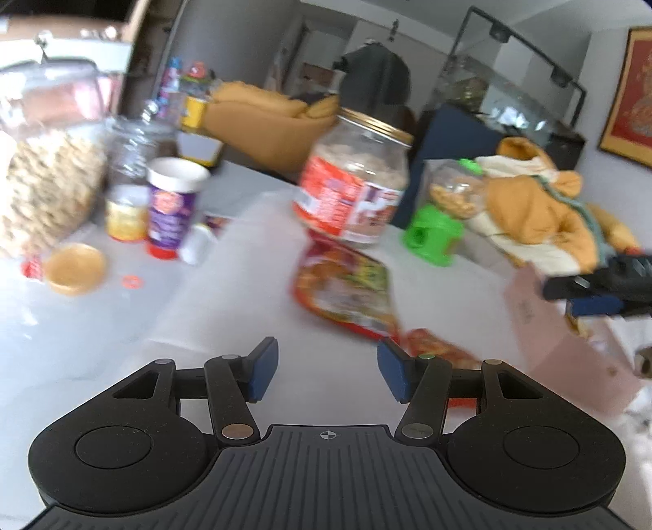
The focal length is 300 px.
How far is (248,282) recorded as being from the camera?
0.747 feet

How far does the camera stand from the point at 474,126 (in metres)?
1.350

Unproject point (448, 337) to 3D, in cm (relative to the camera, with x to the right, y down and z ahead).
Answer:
(11.3, 6.4, 26.5)

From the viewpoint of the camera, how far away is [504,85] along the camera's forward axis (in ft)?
4.211

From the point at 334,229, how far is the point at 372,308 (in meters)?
0.120

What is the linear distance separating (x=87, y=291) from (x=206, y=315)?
22.9cm

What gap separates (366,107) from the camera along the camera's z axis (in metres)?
1.211

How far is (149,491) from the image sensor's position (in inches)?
1.47

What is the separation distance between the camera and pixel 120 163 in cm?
33.5

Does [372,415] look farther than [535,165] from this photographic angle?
No

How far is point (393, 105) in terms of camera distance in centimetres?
127.5

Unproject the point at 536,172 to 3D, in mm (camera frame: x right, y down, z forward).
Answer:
(916, -422, 1057)

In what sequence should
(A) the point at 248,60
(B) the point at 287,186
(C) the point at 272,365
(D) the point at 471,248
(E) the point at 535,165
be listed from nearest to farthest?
1. (C) the point at 272,365
2. (B) the point at 287,186
3. (D) the point at 471,248
4. (E) the point at 535,165
5. (A) the point at 248,60

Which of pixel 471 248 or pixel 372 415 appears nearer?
pixel 372 415

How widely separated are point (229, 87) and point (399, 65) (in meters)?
0.842

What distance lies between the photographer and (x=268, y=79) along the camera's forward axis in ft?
10.746

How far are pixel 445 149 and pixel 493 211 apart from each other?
2.003 ft

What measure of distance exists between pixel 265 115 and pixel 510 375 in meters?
1.473

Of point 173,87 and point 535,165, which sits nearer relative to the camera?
point 535,165

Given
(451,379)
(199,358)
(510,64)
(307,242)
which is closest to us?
(451,379)

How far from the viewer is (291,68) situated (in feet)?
14.167

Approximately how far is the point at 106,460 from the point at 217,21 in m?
3.558

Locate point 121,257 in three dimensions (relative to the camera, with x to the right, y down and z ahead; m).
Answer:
(-0.285, -0.017, 0.352)
